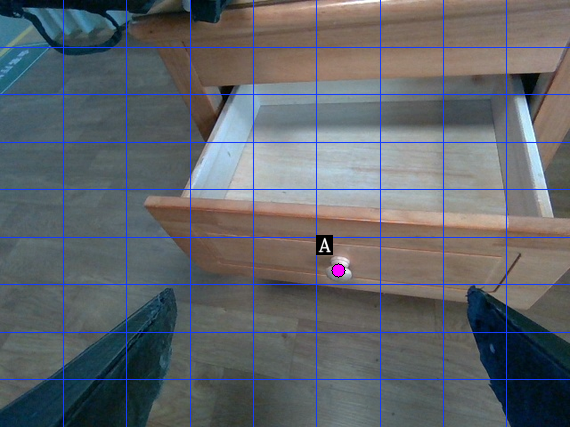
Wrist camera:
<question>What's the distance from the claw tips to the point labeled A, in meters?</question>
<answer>0.231 m</answer>
